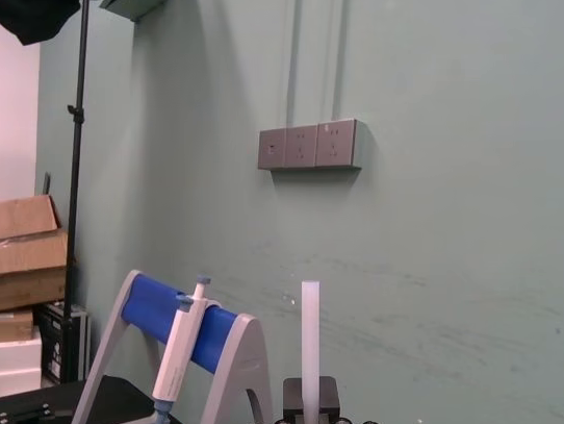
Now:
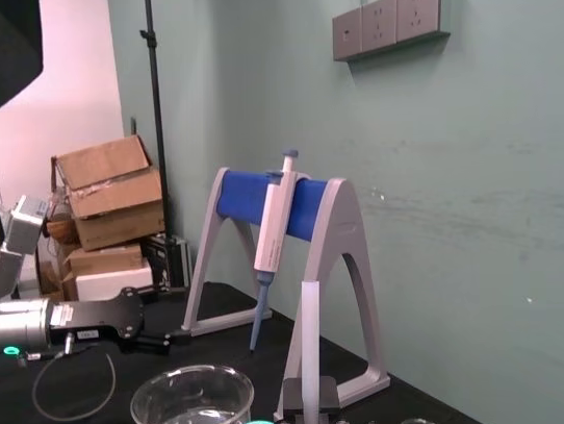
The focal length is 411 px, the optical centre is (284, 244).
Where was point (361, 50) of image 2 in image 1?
[283, 166]
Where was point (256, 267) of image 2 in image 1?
[155, 395]
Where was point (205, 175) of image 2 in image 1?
[118, 248]
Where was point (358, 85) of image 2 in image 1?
[279, 194]
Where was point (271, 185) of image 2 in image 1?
[179, 312]
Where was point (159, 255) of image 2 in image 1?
[54, 326]
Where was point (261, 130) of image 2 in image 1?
[182, 216]
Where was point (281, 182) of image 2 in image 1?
[190, 310]
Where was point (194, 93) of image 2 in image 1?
[117, 165]
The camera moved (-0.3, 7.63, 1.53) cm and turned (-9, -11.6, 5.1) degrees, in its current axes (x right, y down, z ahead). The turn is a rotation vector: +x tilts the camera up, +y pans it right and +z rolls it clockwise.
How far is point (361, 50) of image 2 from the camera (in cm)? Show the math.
Match in image 1: (283, 166)
Lens distortion: small
Corrected for the turn = (283, 166) rotated by (9, 11.6, -5.1) degrees = (359, 91)
Shift in y = 91 - 50 = 41 px
Pixels from centre = 91 - 244 = -153 px
Depth = (focal length * move down - pixels from centre * move ahead) / shift = (411 * 7.63 - (-153) * 1.53) / 41 = (3135.93 - (-234.09)) / 41 = 3370.02 / 41 = 82.2 cm
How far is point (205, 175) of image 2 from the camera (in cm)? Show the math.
Match in image 1: (118, 248)
Lens distortion: small
Corrected for the turn = (118, 248) rotated by (9, 11.6, -5.1) degrees = (206, 195)
Shift in y = 195 - 175 = 20 px
Pixels from centre = 195 - 244 = -49 px
Depth = (focal length * move down - pixels from centre * move ahead) / shift = (411 * 7.63 - (-49) * 1.53) / 20 = (3135.93 - (-74.97)) / 20 = 3210.9 / 20 = 160.5 cm
